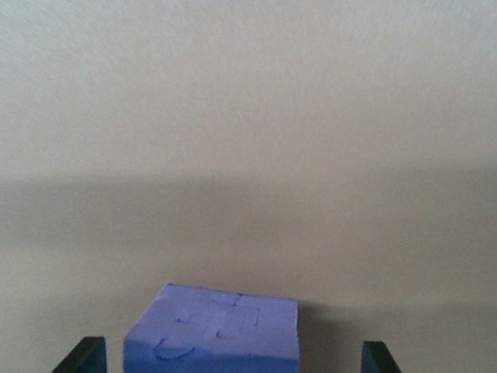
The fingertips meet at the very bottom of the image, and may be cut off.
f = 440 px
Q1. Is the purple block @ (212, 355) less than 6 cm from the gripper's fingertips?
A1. yep

